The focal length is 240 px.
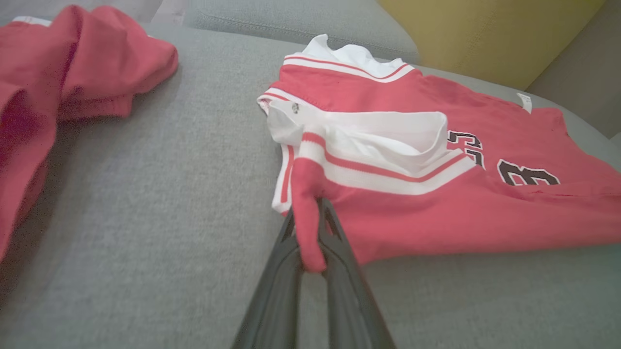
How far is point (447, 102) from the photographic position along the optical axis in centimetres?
28.4

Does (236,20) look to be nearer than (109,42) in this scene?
No

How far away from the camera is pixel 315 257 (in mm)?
77

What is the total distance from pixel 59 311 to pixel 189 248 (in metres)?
0.059

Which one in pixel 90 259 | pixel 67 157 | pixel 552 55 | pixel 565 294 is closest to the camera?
pixel 90 259

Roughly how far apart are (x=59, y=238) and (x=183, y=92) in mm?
135

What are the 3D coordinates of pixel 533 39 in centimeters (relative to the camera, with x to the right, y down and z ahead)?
(51.1, -33.7, 51.3)

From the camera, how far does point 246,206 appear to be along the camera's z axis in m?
0.146

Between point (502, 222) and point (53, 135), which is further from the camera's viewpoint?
point (502, 222)

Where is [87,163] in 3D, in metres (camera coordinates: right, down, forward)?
(-0.136, -0.013, 0.139)

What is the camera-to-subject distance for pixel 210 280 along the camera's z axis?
120 millimetres

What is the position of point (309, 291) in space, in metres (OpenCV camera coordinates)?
(-0.001, 0.057, 0.126)

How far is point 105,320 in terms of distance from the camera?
10.1cm

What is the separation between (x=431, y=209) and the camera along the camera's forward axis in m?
0.144

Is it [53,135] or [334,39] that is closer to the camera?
[53,135]

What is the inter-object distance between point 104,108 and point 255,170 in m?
0.104

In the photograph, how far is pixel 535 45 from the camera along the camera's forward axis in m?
0.528

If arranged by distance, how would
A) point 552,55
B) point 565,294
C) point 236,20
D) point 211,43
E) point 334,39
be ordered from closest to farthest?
point 565,294 → point 211,43 → point 236,20 → point 334,39 → point 552,55

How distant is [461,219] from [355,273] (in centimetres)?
11.0

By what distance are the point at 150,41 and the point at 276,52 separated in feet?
0.468

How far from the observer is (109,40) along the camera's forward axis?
0.459 ft

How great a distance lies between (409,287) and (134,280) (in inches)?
5.86

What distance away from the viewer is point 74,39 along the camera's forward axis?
0.415 feet
